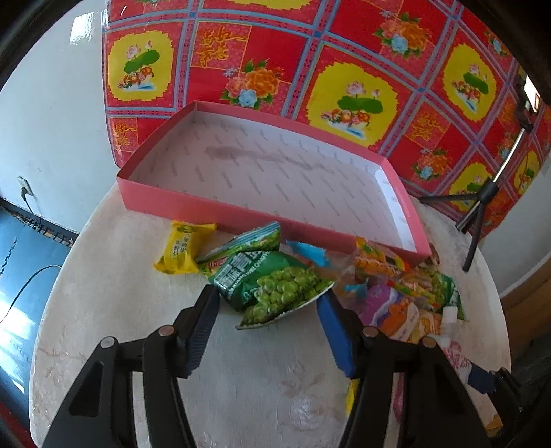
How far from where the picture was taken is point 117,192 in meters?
0.148

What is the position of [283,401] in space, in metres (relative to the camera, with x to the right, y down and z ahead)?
(0.009, 0.097, 0.094)

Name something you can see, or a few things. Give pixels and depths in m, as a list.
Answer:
- pea bag (183,248): 0.124 m
- round table (103,275): 0.108 m
- pink box (206,210): 0.132 m

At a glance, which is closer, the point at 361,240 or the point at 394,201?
the point at 361,240

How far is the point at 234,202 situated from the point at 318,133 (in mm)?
162

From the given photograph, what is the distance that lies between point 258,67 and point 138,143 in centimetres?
22.0

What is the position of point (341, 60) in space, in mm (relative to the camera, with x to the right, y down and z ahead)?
(86, -201, 170)

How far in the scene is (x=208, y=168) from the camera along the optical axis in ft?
0.631

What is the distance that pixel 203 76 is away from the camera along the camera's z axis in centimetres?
20.0

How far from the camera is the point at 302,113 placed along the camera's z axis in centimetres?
23.4

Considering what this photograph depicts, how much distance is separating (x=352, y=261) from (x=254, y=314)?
7.7 centimetres

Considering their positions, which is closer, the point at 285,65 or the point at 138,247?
the point at 138,247

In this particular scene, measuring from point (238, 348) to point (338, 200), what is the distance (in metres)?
0.174

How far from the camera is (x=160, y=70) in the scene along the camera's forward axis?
0.608ft

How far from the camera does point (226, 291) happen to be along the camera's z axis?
0.111m

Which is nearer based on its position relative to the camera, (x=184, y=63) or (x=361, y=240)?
(x=361, y=240)

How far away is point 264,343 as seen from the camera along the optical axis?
0.115 meters

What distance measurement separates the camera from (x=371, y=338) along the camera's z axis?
6.9 cm
